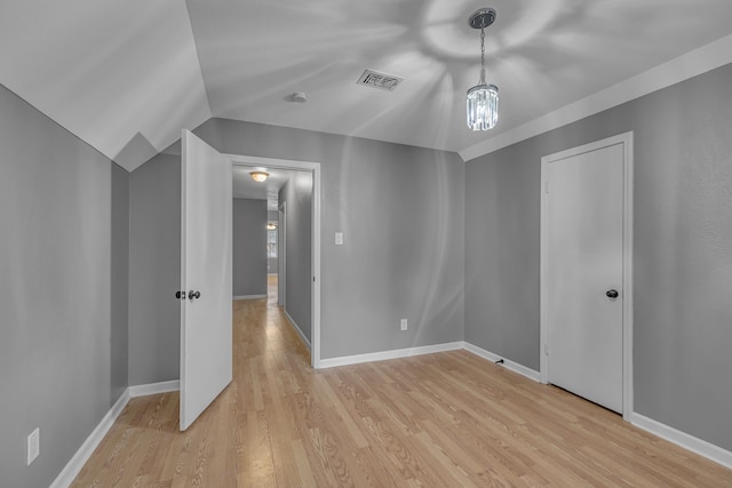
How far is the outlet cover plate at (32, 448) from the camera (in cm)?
142.7
